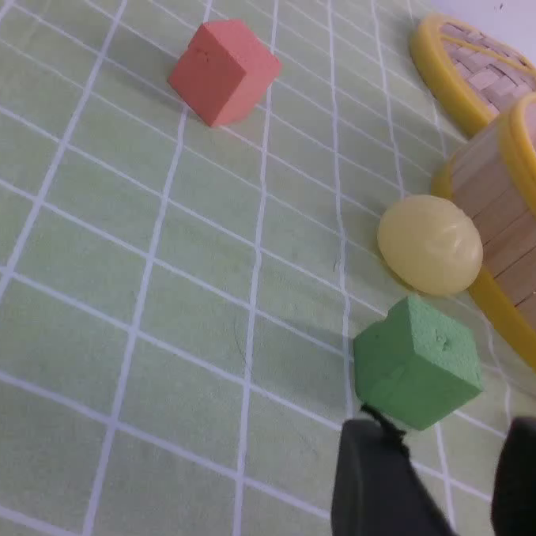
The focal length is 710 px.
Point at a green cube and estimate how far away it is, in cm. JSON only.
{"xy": [417, 362], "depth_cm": 27.3}
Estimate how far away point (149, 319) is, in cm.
25.6
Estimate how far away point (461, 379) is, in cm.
27.6
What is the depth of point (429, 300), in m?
0.367
